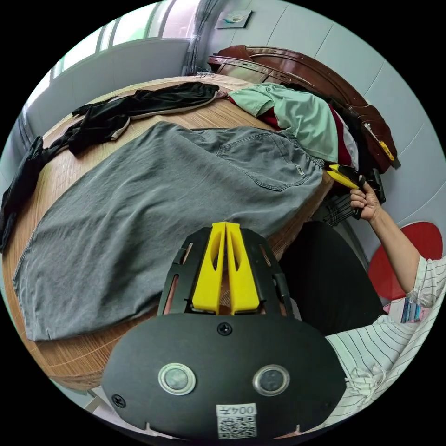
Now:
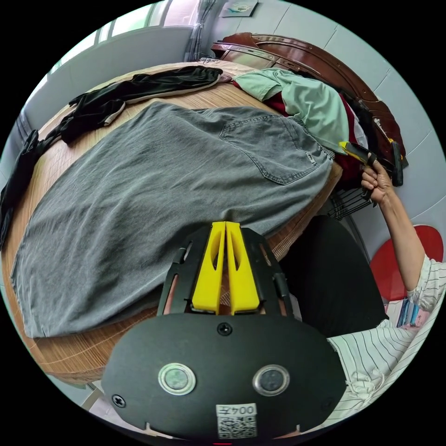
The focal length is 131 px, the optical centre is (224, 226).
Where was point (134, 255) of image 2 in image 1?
[147, 258]
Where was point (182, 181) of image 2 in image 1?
[188, 194]
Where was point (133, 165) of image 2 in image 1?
[143, 179]
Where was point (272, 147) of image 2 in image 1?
[264, 163]
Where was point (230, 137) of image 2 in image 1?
[226, 156]
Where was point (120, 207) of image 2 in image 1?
[134, 217]
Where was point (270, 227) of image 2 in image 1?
[265, 231]
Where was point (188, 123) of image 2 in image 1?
[190, 142]
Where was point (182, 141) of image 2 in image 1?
[185, 157]
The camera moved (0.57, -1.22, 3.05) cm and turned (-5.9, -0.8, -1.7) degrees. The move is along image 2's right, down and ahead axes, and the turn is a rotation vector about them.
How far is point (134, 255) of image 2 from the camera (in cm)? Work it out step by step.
Match in image 1: (147, 258)
Lens distortion: too large to triangulate
Depth ~ 14.5 cm
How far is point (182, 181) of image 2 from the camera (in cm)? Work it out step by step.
Match in image 1: (188, 194)
Lens distortion: small
Without the rotation = (188, 194) rotated by (5.9, 0.8, 1.7) degrees = (190, 178)
Parallax in x = 190 - 182 = 8 px, too small to triangulate
Depth ~ 19.3 cm
